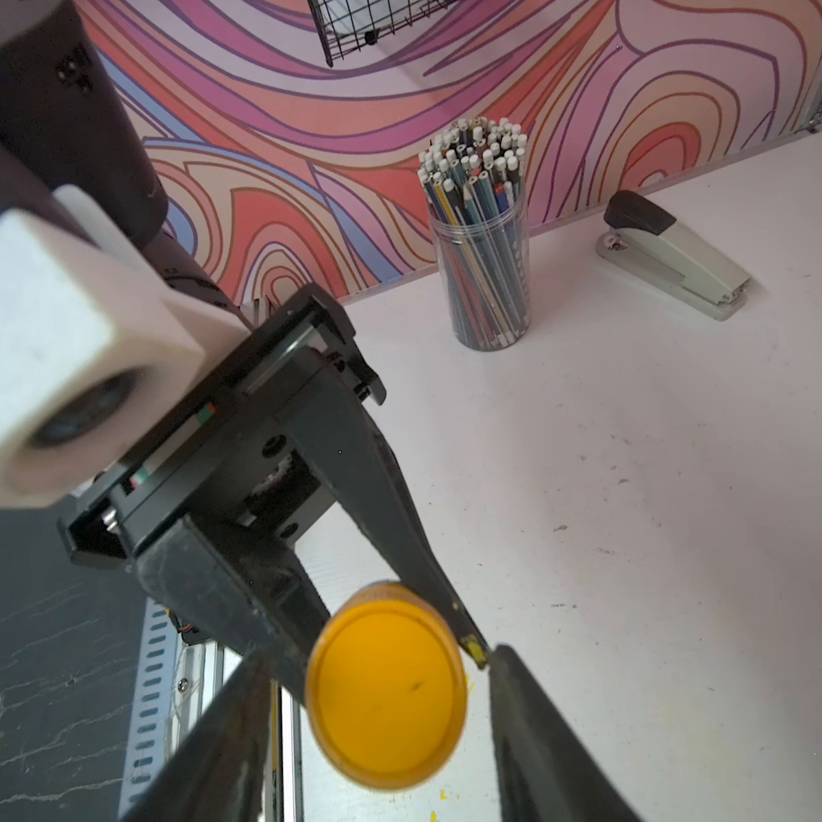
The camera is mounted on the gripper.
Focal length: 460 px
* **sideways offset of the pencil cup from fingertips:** Right 3.3 inches
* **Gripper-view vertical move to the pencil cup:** Up
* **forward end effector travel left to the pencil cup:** 13.8 inches
